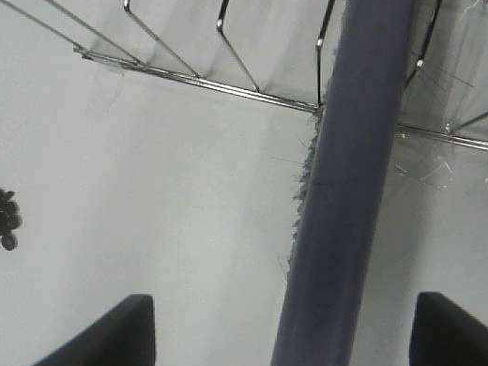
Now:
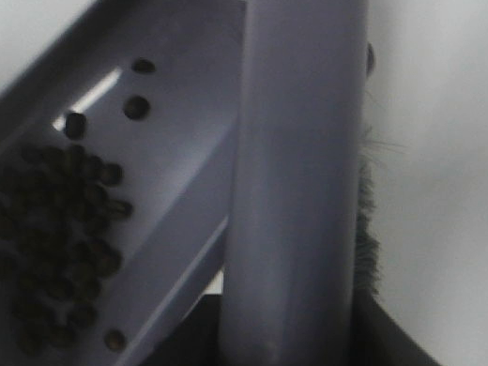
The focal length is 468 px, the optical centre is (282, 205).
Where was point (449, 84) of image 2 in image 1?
out of view
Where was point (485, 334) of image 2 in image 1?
[32, 228]
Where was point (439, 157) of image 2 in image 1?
out of view
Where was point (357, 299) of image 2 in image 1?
on the gripper
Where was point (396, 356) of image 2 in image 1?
on the gripper
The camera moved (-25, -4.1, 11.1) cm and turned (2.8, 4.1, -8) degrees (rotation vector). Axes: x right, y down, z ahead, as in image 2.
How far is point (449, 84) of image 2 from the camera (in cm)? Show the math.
In image 1: out of view, so can't triangulate
Estimated depth ≈ 17.2 cm
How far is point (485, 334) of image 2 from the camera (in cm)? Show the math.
In image 1: (32, 228)
Lens distortion: small
With the camera's turn undone = (32, 228) rotated by (-2.8, -4.1, 8) degrees = (-16, 213)
Disparity in x = -16 - 485 = -501 px
Pixels from centre = -16 - 282 = -298 px
Depth = (focal length * move right - pixels from centre * move ahead) / disparity = (468 * (-25) - (-298) * 11.1) / (-501) = (-11700 - (-3307.8)) / (-501) = -8392.2 / (-501) = 16.8 cm
